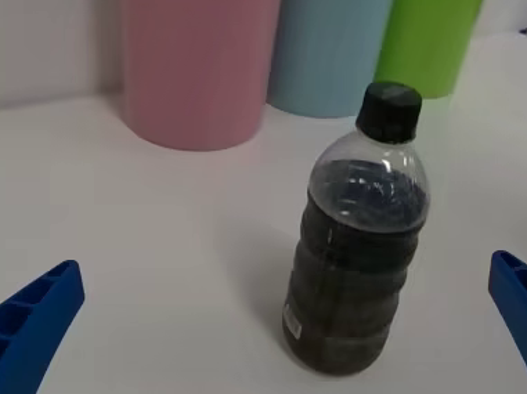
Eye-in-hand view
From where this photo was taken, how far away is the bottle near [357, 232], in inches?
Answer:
11.2 inches
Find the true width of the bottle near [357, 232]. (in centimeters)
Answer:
6.5 centimeters
